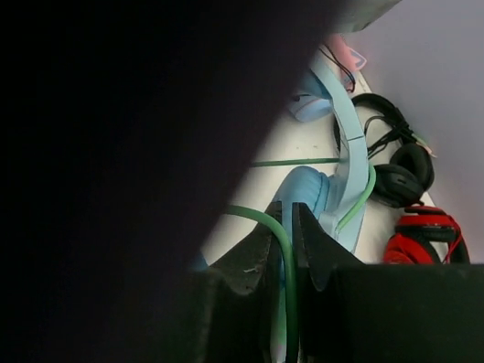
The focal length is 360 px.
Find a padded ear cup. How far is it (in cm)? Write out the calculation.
Location: (398, 186)
Edges: (398, 166), (398, 207)
Apparent size = 207 − 166 = 41 px
Physical size ≈ 6.5 cm
Distance from the camera = focal length × physical size ÷ apparent size = 360 × 6.5 ÷ 41 = 57.1 cm
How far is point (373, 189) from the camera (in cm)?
55.6
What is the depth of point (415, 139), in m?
0.627
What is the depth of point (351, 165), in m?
0.180
